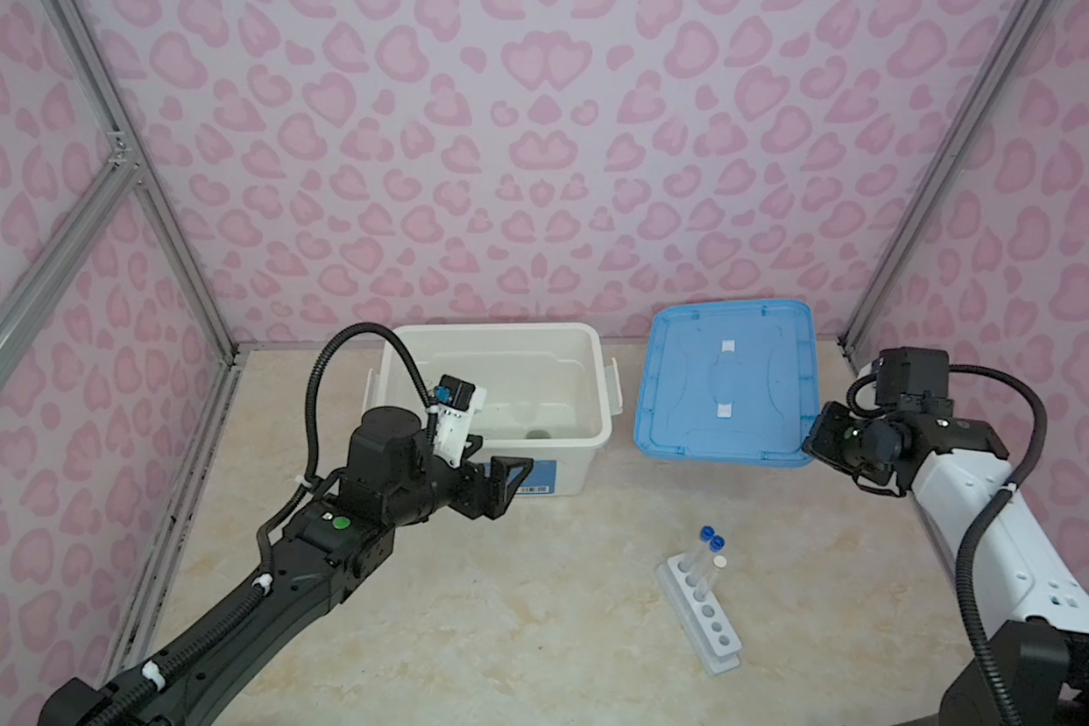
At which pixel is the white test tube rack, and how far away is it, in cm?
(720, 648), 82.7 cm
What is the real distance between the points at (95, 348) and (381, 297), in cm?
45.6
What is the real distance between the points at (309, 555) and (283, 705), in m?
0.396
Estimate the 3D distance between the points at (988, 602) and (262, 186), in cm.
102.7
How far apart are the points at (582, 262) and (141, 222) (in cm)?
70.3
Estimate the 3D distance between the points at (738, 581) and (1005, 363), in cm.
47.6
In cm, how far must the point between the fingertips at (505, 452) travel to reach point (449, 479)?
11.6
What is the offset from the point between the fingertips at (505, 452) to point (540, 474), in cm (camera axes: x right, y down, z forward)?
4.9, 4.4, 16.0
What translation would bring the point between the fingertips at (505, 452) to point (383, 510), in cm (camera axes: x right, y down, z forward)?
-11.4, 3.9, -17.8
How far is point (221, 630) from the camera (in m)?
0.476
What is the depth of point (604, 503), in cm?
101.7
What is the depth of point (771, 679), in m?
0.847
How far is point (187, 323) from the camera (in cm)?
115.5
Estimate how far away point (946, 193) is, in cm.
99.6
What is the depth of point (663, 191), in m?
1.038
